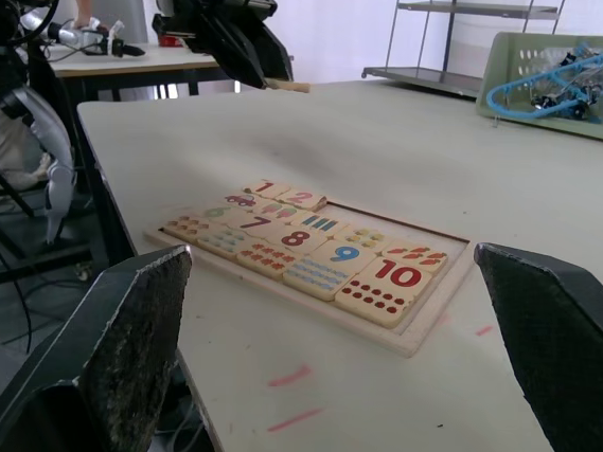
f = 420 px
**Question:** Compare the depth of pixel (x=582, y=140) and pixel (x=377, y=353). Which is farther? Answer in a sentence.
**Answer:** Depth comparison of pixel (x=582, y=140) and pixel (x=377, y=353): the farther is pixel (x=582, y=140).

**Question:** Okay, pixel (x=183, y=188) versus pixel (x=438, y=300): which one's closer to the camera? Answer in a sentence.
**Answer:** Between pixel (x=438, y=300) and pixel (x=183, y=188), the nearer to the camera turns out to be pixel (x=438, y=300).

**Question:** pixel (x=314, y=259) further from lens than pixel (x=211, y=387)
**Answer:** yes

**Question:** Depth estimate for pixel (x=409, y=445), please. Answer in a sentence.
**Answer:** The distance between the lens and pixel (x=409, y=445) is 14.9 cm.

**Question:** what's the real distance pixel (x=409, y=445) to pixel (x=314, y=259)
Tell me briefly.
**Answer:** Straight-line distance, pixel (x=409, y=445) to pixel (x=314, y=259): 12.5 cm.

